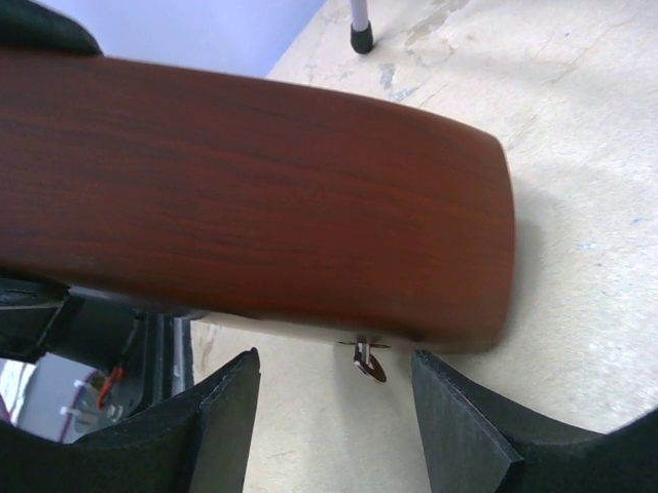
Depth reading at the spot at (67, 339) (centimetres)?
approximately 39.3 centimeters
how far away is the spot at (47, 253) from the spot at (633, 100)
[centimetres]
approximately 20.9 centimeters
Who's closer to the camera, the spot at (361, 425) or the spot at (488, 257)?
the spot at (488, 257)
